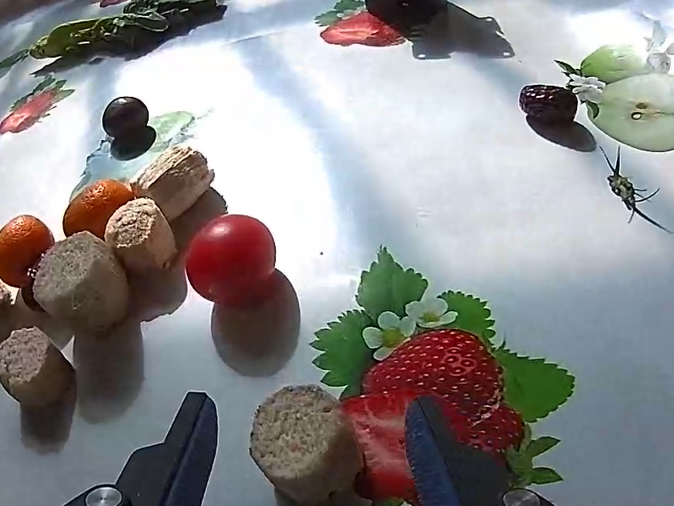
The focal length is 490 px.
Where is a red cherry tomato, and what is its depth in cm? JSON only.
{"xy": [233, 249], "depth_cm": 15.3}
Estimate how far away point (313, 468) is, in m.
0.108
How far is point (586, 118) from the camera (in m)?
0.193
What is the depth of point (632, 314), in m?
0.133
